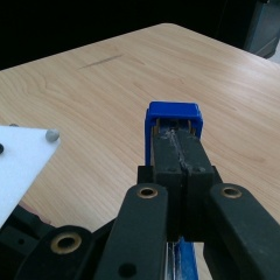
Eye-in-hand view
When you look at this picture and think about how far things are from the camera, which would you say is nearer, point <55, 124> or point <62, 62>?
=> Looks like point <55, 124>.
I'm trying to figure out if point <121, 153> or point <124, 111> is closer to the camera. Which?
=> Point <121, 153> is closer to the camera.
Tell me the distance from the viewpoint to point <203, 15>.
=> It's 128.9 cm away.
How far from point <61, 105> is point <136, 127>?
=> The distance is about 10.8 cm.
